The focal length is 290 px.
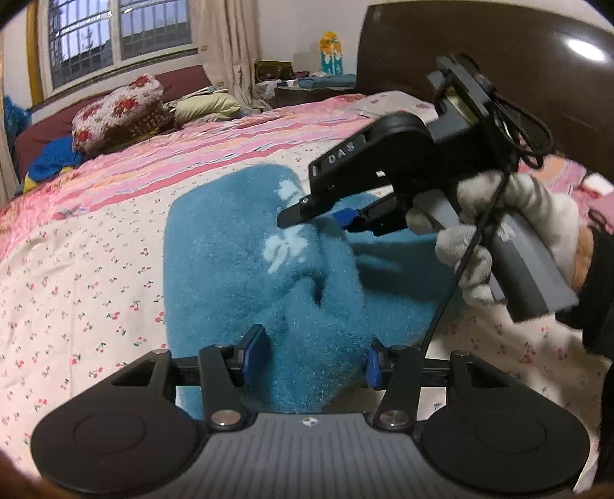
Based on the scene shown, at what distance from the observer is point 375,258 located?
27.1 cm

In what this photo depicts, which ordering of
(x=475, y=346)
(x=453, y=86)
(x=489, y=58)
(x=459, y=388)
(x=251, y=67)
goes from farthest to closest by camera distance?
(x=251, y=67)
(x=489, y=58)
(x=475, y=346)
(x=453, y=86)
(x=459, y=388)

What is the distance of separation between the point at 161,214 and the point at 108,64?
6.765 ft

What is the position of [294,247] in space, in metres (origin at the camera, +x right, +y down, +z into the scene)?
(-0.011, -0.012, 0.199)

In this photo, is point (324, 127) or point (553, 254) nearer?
point (553, 254)

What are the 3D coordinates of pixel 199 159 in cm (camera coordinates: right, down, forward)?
(-25.9, -24.9, 60.5)

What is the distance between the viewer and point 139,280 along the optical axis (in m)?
0.292

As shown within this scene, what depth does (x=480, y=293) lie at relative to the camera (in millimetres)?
136

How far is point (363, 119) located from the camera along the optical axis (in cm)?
89.0

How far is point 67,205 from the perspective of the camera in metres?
0.492

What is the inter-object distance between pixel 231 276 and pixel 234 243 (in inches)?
1.23

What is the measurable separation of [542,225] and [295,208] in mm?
169

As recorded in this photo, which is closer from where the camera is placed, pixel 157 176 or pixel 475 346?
pixel 475 346

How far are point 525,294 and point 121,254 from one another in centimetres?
43.0

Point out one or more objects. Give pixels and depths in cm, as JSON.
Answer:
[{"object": "fuzzy teal garment", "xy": [238, 265], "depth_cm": 19.6}, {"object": "dark headboard", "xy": [479, 50], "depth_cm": 71.3}, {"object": "floral pillow", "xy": [119, 111], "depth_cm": 107.5}, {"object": "cherry-print bedsheet", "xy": [88, 276], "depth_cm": 29.4}]

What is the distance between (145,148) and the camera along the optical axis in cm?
79.6

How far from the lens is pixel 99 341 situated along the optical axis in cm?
21.7

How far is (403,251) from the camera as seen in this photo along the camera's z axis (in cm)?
27.5
